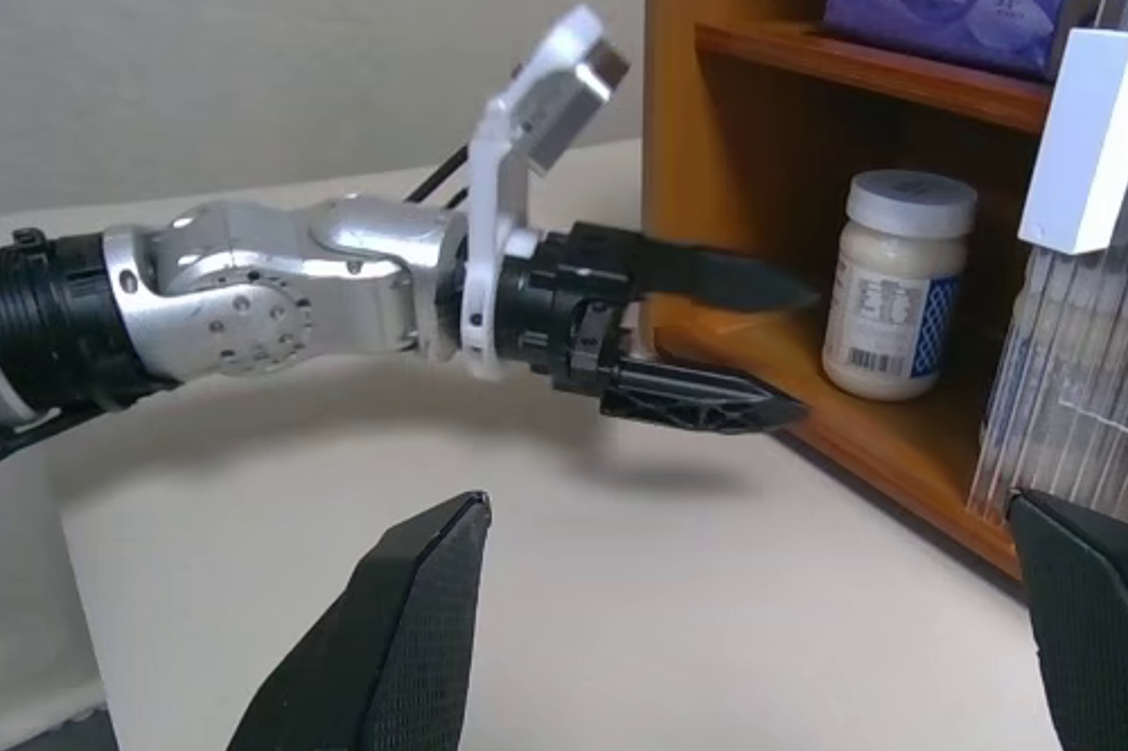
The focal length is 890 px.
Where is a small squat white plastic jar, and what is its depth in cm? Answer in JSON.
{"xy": [903, 240], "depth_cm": 35.4}
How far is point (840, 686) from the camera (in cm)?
31.0
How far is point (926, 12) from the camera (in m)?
0.308
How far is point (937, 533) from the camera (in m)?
0.378
